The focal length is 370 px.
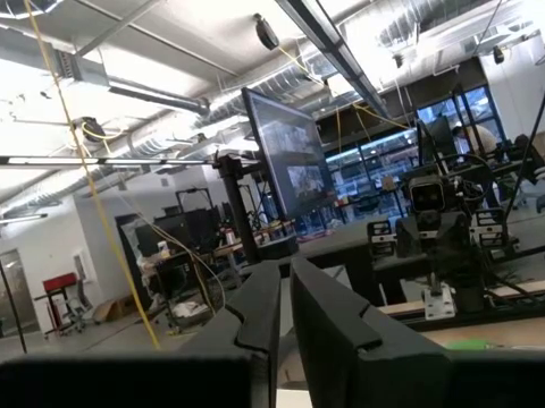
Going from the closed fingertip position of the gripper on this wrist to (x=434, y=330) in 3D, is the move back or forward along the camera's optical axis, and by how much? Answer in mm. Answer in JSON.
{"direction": "forward", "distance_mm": 572}

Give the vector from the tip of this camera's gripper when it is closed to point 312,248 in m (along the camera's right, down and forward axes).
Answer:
(0.124, 0.124, 1.079)

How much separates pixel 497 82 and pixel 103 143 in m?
5.569

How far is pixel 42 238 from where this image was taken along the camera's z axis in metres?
5.528

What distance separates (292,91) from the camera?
195.13 inches

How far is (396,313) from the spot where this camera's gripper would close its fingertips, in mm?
748

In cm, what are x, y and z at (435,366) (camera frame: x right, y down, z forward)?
(1.7, 1.7, 3.9)

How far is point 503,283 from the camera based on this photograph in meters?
0.697

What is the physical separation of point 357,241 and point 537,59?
228.41 inches

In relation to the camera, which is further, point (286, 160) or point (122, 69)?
point (122, 69)

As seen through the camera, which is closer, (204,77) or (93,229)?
(204,77)

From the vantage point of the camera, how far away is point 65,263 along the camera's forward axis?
18.115ft

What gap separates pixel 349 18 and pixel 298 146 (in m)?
3.212

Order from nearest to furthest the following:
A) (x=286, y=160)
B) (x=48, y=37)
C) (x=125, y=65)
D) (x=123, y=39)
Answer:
(x=286, y=160)
(x=48, y=37)
(x=123, y=39)
(x=125, y=65)

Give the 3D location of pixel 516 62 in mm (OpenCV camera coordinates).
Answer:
(3381, -1969, 5348)

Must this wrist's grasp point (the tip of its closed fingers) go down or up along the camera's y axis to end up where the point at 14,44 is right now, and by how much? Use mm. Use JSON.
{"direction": "up", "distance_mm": 1232}

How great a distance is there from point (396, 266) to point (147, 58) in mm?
3427

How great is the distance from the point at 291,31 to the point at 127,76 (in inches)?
71.97

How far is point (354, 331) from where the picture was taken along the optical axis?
65mm

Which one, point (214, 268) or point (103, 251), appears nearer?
point (214, 268)

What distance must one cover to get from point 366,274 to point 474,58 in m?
5.643

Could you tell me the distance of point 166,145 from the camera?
5349mm

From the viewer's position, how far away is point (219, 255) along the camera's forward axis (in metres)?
4.653

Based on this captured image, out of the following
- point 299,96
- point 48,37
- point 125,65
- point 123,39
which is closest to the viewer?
point 48,37

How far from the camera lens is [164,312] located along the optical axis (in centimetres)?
479.3

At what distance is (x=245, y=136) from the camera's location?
18.191 feet

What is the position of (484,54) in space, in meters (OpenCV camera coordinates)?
(3.013, -2.132, 5.453)
